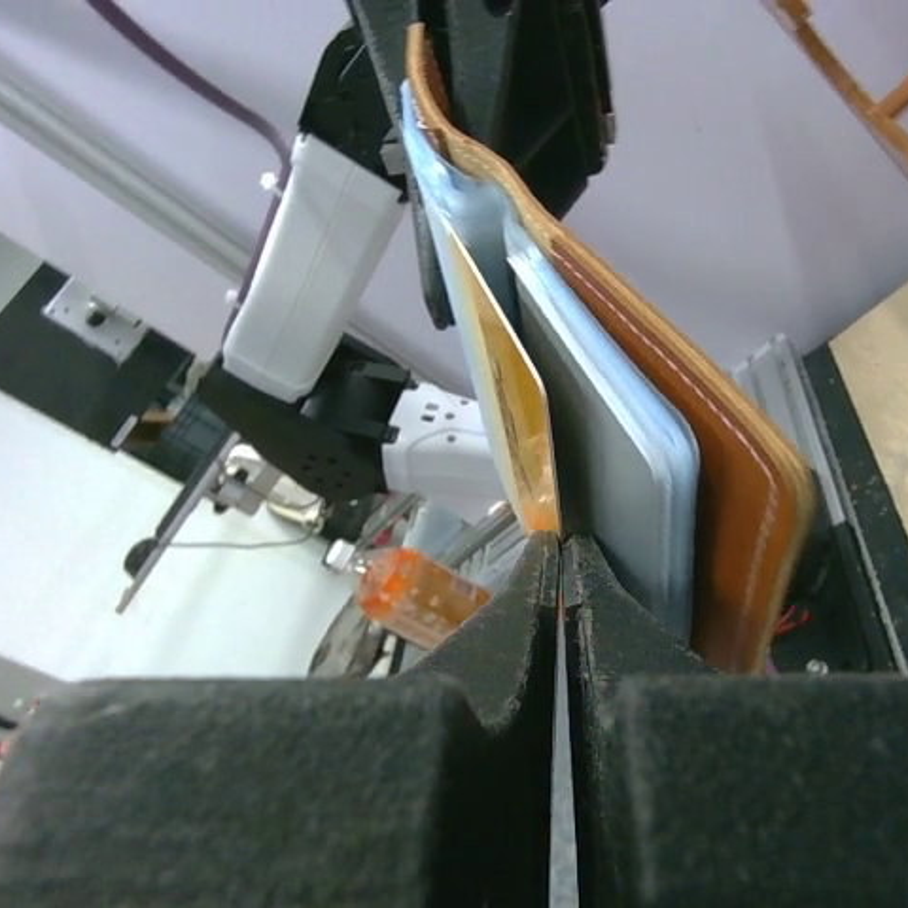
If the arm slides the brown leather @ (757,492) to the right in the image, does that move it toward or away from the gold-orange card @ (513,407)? away from
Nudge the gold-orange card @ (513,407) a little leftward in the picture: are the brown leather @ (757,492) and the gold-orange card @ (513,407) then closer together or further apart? further apart
